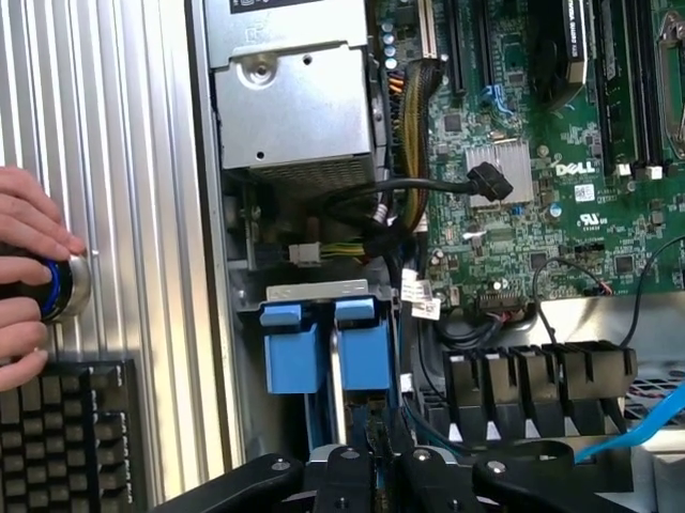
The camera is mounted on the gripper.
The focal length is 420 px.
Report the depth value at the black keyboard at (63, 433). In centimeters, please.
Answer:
32.9 cm
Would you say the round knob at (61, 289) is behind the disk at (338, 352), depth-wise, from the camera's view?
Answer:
yes
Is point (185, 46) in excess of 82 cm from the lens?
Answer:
no
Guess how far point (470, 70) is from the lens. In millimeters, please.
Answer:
308 mm
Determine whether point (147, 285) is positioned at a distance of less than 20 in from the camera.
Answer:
yes
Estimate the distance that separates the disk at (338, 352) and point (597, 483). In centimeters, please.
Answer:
16.5 cm
